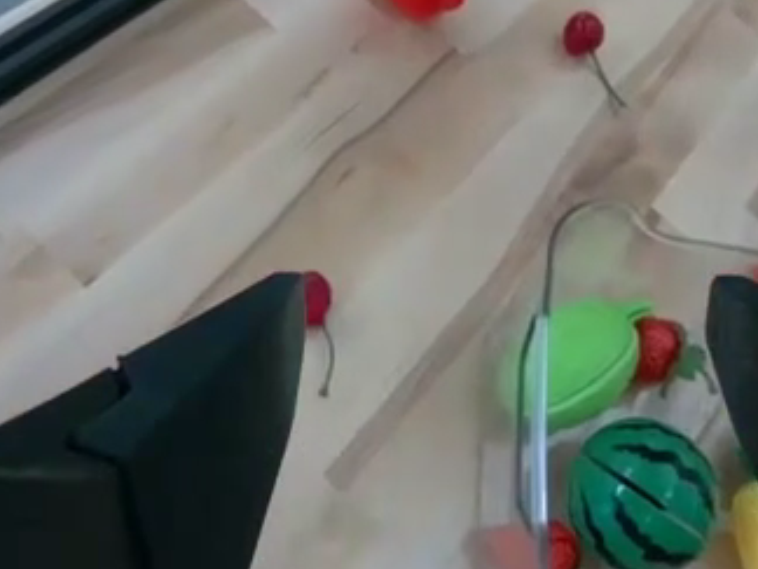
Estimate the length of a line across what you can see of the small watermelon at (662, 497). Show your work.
Real size ≈ 5.9 cm
Opposite edges: (569, 497), (717, 497)
Size in pixels = 717 − 569 = 148 px
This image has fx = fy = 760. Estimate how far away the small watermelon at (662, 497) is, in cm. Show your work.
Distance = focal length × real size / size in pixels = 760 × 5.9 / 148 = 30.3 cm
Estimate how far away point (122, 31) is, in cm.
39.2
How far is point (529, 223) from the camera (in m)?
0.404
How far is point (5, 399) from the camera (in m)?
0.305
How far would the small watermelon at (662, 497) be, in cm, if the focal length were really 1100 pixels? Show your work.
Distance = focal length × real size / size in pixels = 1100 × 5.9 / 148 = 43.9 cm
